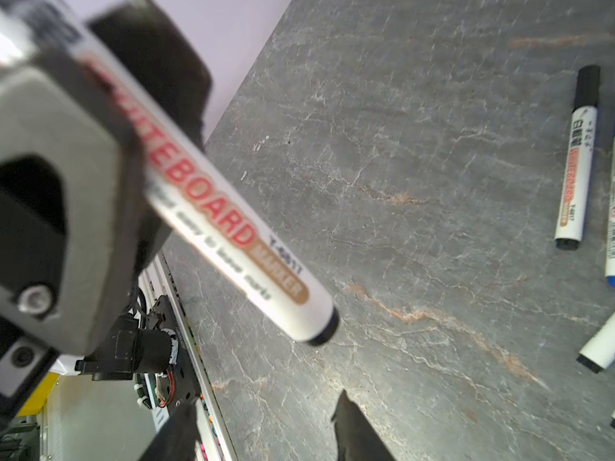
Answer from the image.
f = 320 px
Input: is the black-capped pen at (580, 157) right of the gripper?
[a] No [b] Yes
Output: b
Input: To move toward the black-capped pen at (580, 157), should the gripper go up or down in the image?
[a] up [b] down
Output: a
